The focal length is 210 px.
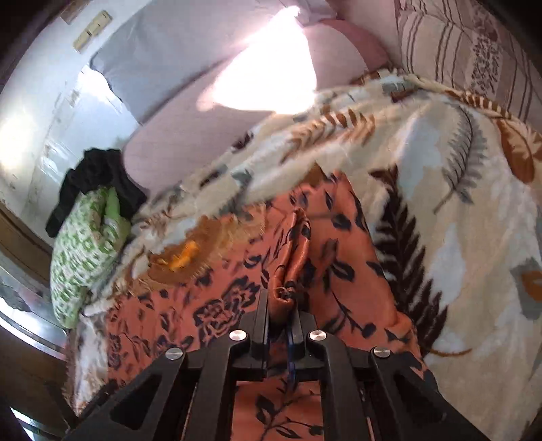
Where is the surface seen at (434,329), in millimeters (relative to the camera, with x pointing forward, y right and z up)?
(107, 115, -65)

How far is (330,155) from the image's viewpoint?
0.833 ft

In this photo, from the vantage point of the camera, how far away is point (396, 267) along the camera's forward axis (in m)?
0.150

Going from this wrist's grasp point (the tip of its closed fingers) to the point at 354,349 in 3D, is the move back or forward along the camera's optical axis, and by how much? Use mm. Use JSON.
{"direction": "back", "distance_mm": 56}

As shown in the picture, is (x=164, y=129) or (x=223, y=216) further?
(x=164, y=129)

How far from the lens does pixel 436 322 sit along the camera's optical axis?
10.9 cm

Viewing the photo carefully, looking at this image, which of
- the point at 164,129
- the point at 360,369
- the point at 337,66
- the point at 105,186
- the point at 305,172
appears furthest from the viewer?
the point at 105,186

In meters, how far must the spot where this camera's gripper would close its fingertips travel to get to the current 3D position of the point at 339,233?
0.074

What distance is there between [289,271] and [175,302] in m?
0.189

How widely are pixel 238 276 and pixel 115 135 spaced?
2.496ft

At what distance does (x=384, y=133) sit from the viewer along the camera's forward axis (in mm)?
219

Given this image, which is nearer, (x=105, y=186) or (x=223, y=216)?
(x=223, y=216)

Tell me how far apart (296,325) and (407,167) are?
0.197 m

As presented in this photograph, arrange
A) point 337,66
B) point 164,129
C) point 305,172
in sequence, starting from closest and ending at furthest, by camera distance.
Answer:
point 305,172 → point 337,66 → point 164,129

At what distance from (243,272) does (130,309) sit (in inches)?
9.62

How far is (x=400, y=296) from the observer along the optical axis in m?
0.138

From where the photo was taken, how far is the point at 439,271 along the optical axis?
0.414 feet

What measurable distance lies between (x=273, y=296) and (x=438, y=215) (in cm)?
16.4

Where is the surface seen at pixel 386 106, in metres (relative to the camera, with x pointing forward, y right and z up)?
(0.248, 0.178, 0.213)

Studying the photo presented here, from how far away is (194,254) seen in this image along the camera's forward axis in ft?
0.884

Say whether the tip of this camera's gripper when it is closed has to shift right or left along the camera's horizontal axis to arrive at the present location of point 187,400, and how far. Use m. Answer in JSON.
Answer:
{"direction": "left", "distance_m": 0.033}

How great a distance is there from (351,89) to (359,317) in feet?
1.313

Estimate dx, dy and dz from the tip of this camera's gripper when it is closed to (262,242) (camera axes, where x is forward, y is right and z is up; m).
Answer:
(0.092, -0.014, 0.034)

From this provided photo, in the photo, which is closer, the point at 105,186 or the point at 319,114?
the point at 319,114

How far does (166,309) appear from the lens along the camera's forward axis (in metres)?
0.236

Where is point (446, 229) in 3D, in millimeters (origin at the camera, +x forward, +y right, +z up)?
(137, 150, 9)

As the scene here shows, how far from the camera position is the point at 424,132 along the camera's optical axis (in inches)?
7.15
